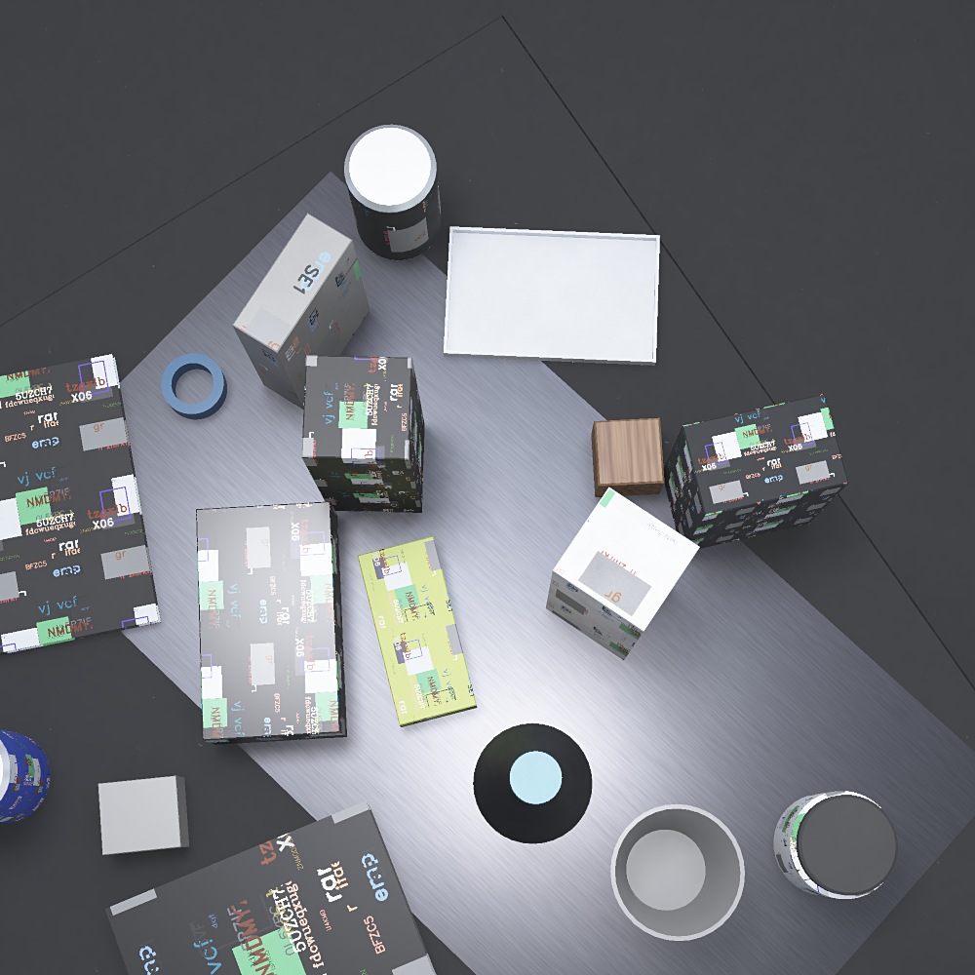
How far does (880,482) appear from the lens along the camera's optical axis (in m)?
2.050

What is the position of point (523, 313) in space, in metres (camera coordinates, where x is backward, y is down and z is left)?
(-1.444, -0.133, -0.027)

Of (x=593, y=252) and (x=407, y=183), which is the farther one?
(x=593, y=252)

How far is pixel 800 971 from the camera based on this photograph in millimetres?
1356

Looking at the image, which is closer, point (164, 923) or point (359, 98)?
point (164, 923)

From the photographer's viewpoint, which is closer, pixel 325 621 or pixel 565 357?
pixel 325 621

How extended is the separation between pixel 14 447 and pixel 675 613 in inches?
20.17

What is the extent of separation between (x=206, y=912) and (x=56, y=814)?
0.137 metres

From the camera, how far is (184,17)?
2.155 meters

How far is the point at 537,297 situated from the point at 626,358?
84mm

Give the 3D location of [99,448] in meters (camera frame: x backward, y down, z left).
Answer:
(-1.419, -0.029, 0.292)

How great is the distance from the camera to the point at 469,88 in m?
1.482

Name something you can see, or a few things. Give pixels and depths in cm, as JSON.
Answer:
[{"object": "box", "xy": [754, 472], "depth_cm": 125.3}]

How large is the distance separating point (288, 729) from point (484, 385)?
0.305 m

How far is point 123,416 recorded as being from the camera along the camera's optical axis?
1.434m

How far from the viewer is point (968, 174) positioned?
2113 millimetres

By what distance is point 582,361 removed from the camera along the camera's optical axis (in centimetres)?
143.6

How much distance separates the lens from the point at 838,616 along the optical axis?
1403mm
